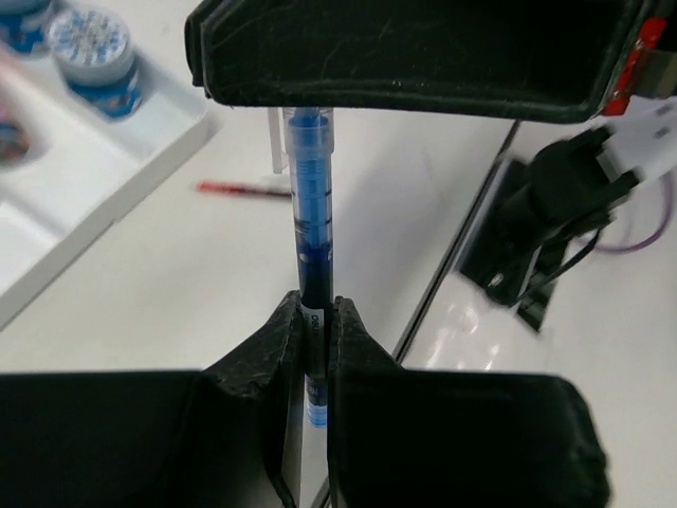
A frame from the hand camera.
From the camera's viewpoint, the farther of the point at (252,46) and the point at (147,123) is the point at (147,123).
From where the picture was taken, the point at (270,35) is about 7 centimetres away.
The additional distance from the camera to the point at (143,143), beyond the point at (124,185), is 5 centimetres.
